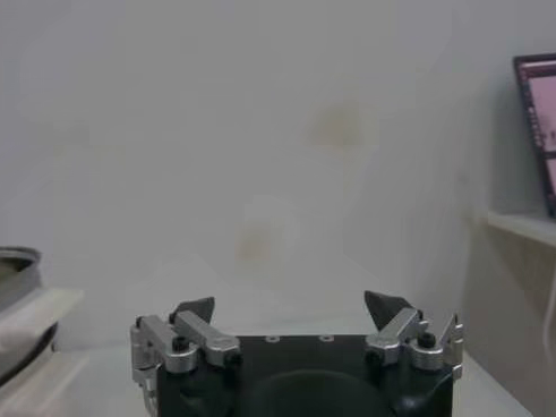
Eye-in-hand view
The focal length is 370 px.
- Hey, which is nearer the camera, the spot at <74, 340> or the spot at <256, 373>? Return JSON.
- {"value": "spot at <256, 373>"}
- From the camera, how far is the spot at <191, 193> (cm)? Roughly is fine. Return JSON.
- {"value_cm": 60}
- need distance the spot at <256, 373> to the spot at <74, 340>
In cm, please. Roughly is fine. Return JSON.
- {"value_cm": 60}
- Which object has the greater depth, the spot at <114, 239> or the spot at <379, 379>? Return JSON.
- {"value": "spot at <114, 239>"}
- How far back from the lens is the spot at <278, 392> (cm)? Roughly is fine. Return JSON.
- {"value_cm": 13}
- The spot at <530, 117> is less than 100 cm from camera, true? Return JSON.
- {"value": true}
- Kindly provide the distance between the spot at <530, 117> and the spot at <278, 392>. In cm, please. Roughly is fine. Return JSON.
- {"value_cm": 63}
